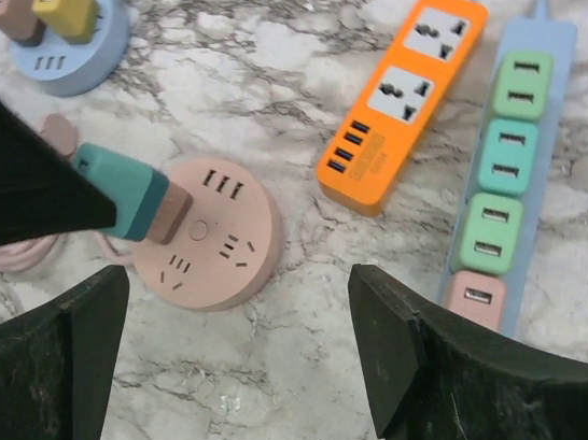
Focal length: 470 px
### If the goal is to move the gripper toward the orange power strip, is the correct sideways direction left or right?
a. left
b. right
b.

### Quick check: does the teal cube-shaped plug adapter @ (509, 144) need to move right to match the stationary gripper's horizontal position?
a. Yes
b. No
b.

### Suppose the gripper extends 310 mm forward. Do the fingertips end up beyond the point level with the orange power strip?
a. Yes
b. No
a.

